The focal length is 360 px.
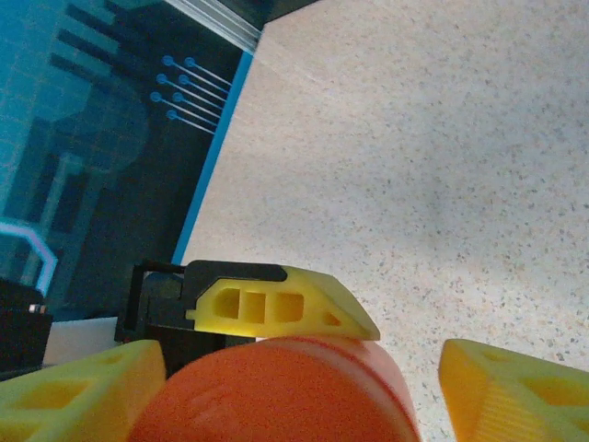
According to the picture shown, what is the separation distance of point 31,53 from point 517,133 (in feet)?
2.292

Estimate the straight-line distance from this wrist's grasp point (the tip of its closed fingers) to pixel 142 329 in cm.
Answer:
7.7

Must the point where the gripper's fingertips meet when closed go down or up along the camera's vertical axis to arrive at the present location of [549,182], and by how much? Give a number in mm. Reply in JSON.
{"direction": "up", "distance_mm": 64}

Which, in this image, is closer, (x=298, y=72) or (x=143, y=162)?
(x=298, y=72)

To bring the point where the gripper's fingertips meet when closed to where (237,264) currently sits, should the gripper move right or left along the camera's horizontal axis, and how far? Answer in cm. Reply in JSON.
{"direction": "left", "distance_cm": 2.2}

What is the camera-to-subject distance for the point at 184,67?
711 mm

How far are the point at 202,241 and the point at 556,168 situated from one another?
1.800ft

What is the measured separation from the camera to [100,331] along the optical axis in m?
0.141

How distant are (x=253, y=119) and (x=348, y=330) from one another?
1.861ft

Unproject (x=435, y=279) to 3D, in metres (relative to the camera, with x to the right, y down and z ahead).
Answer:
(0.117, 0.046, 0.300)

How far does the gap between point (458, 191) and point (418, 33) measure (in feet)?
0.642

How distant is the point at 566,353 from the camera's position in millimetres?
222

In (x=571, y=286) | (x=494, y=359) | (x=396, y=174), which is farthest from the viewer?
(x=396, y=174)

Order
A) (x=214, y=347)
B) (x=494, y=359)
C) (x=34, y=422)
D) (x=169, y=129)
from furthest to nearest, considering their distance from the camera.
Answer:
1. (x=169, y=129)
2. (x=214, y=347)
3. (x=494, y=359)
4. (x=34, y=422)

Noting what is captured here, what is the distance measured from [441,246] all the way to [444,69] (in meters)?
0.176

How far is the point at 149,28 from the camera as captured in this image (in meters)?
0.660

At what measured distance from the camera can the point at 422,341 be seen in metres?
0.294

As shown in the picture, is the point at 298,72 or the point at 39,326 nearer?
the point at 39,326

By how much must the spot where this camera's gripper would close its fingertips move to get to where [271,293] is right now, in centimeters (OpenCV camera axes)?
(-1.0, -1.1, 3.3)

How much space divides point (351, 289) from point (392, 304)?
0.052 metres

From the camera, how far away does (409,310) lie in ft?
1.018

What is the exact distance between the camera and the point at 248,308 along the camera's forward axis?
12.7 cm

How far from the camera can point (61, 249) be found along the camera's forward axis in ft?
2.157

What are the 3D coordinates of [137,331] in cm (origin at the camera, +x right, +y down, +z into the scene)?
(-6.3, 4.2, 14.2)

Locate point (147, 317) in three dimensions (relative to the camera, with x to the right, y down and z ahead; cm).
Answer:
(-5.7, 3.6, 13.8)

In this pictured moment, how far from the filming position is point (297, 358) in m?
0.057

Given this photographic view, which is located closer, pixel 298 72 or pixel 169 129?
pixel 298 72
